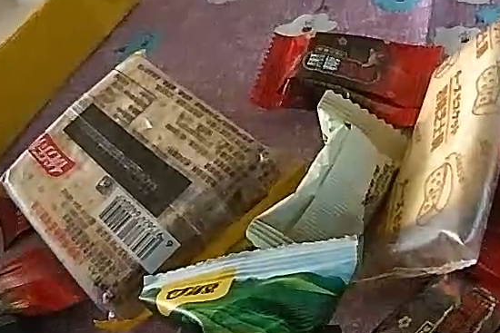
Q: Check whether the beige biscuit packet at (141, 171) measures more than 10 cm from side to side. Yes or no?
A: No
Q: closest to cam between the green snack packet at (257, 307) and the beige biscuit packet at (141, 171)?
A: The green snack packet
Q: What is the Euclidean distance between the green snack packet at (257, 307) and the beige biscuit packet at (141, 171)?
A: Around 7.3 cm
